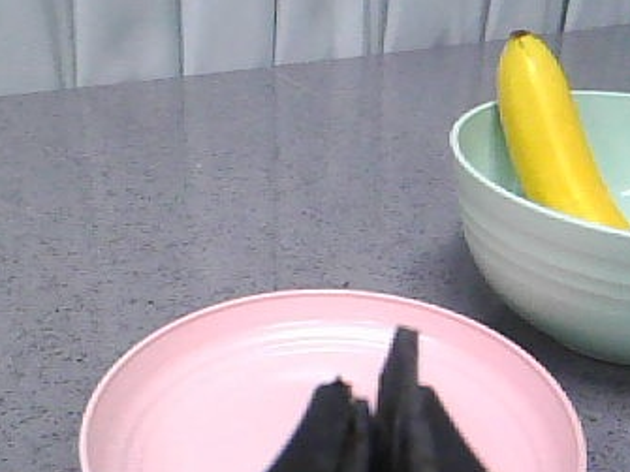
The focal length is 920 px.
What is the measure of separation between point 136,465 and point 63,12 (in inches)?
20.32

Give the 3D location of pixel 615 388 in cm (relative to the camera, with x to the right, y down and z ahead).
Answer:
(14.3, 7.3, 43.0)

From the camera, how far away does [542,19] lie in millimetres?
1049

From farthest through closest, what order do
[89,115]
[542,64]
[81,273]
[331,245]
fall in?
1. [89,115]
2. [331,245]
3. [81,273]
4. [542,64]

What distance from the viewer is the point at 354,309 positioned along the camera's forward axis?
448 millimetres

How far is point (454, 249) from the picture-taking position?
557 mm

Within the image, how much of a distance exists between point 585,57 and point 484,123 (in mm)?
523

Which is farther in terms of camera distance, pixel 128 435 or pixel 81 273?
pixel 81 273

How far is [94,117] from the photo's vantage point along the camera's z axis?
2.429 ft

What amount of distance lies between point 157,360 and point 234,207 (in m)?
0.207

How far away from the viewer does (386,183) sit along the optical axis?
25.38 inches

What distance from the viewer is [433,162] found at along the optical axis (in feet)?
2.242

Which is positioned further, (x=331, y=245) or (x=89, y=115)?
(x=89, y=115)

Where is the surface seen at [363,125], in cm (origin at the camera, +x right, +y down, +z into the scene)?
(4.0, -9.1, 75.2)

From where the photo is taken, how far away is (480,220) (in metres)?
0.422

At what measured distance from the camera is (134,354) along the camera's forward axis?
0.400 metres

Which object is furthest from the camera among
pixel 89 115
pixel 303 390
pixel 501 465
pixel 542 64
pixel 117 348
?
pixel 89 115

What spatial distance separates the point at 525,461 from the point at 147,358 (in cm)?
16.6

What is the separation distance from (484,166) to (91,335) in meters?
0.224

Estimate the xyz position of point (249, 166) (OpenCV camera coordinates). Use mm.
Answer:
(-47, -50, 664)

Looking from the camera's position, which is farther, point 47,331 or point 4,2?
point 4,2

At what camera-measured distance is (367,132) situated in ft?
2.410

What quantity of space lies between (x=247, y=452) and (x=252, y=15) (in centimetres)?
56.5
